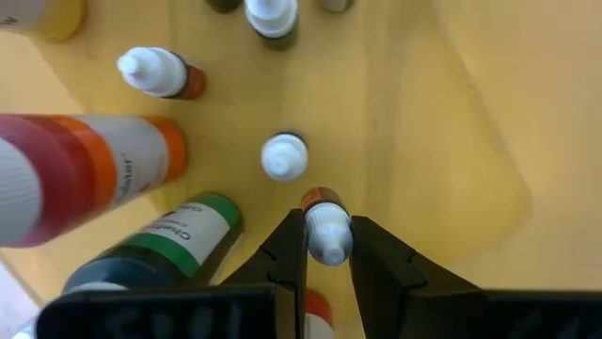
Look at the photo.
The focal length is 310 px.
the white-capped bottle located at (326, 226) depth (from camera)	9.6 cm.
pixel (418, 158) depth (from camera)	14.9 cm.
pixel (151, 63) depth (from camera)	10.2 cm.
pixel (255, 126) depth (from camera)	14.8 cm.
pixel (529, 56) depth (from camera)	14.0 cm.
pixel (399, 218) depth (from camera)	15.5 cm.
